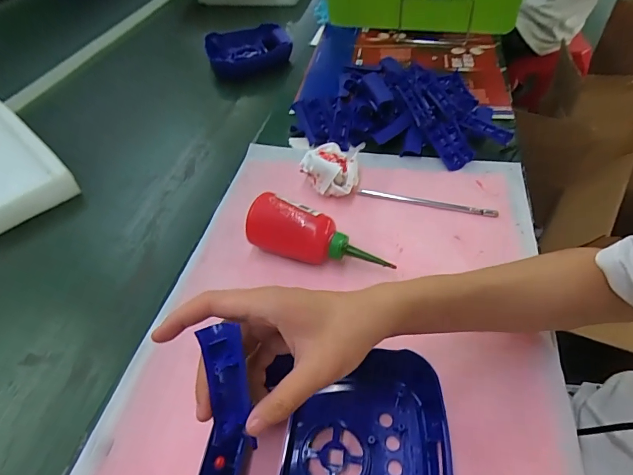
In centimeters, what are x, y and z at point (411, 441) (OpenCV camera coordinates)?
(7.6, 16.4, 31.9)

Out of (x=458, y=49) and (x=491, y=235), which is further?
(x=458, y=49)

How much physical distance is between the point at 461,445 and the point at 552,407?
90 millimetres

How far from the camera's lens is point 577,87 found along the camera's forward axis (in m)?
1.029

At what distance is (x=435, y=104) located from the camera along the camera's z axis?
62.1cm

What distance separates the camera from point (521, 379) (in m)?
0.360

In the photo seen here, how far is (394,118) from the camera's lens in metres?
0.604

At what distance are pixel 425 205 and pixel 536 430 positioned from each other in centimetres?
27.7

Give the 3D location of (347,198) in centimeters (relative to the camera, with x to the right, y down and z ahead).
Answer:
(4.1, -5.2, 53.0)

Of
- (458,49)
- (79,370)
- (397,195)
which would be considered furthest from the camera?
(458,49)

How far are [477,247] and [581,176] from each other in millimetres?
931

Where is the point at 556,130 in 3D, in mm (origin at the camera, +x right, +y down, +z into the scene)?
(655, -292, 1081)

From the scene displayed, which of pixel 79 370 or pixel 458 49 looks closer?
pixel 79 370

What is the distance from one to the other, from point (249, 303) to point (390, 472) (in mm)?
182

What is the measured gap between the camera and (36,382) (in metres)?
0.395

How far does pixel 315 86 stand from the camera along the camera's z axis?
747 mm

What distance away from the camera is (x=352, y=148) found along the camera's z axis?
0.603m

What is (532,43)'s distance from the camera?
1253mm

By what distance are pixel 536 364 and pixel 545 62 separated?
4.753 ft

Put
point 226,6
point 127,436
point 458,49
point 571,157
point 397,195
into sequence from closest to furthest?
point 127,436 < point 397,195 < point 458,49 < point 226,6 < point 571,157

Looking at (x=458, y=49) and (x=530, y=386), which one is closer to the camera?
(x=530, y=386)

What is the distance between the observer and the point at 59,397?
38.6cm

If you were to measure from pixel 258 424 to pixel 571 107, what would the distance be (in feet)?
3.812
